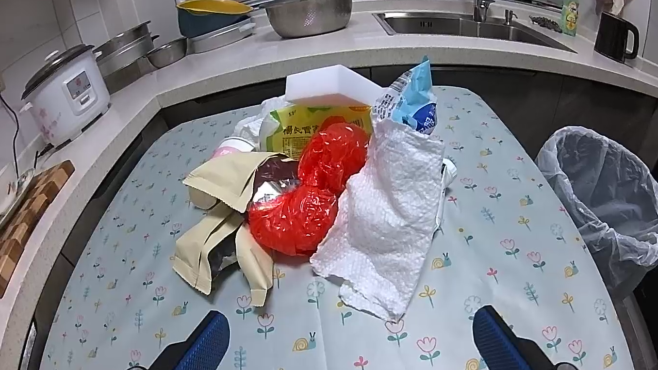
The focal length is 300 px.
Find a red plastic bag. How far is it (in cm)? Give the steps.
Pixel: (289, 224)
Edge pixels: (266, 246), (366, 134)
Apparent span = √((366 - 266)² + (246 - 134)²) = 150 px
True span ≈ 13.9 cm
Depth = focal length × true span / apparent span = 300 × 13.9 / 150 = 27.8 cm
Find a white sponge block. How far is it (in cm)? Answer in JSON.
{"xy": [335, 86], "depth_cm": 25.8}
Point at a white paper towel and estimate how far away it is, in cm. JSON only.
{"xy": [378, 241], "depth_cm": 24.6}
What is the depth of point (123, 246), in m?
0.333
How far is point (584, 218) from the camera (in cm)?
28.0
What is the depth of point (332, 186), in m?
0.271
